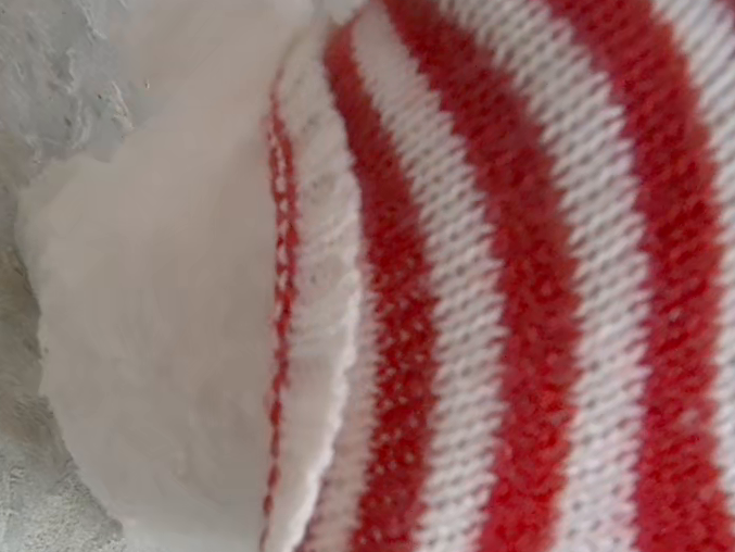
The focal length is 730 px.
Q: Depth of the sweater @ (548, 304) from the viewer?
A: 7.8 centimeters
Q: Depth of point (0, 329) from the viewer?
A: 27.6 centimeters
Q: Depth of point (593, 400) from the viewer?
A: 7.9 centimeters
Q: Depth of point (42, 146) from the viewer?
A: 33.2 centimeters
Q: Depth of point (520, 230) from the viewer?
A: 7.8 centimeters
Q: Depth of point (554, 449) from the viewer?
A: 8.0 centimeters
